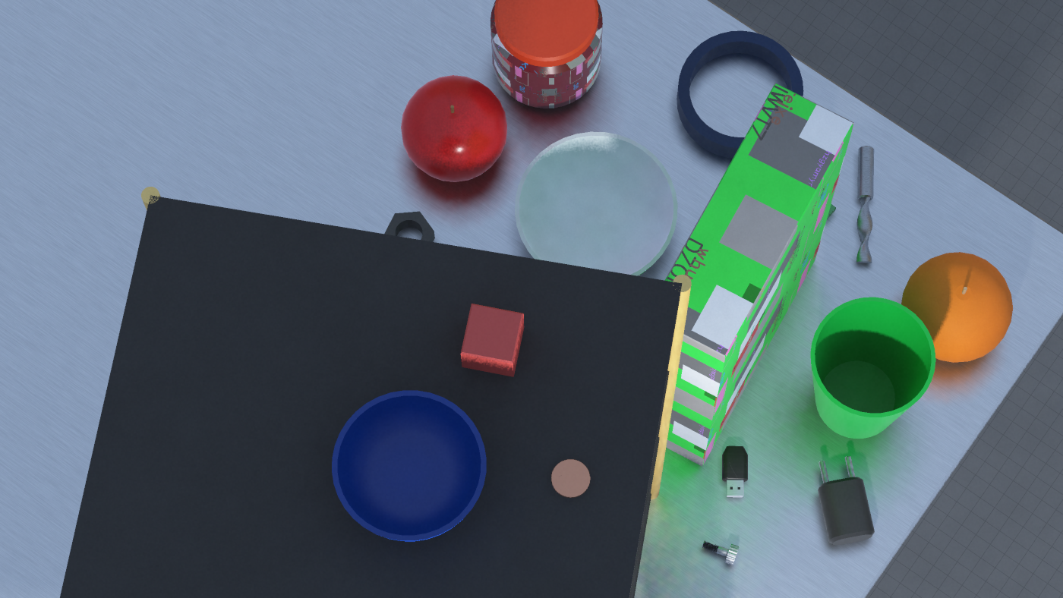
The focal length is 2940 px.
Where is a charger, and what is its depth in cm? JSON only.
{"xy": [845, 507], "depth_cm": 208.3}
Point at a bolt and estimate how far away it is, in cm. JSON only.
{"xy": [723, 551], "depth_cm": 209.0}
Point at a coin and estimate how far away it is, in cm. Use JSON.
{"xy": [570, 478], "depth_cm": 158.9}
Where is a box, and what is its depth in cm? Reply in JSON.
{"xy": [752, 259], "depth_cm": 185.5}
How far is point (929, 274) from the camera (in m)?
2.092
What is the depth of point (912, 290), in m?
2.098
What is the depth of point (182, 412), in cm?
160.3
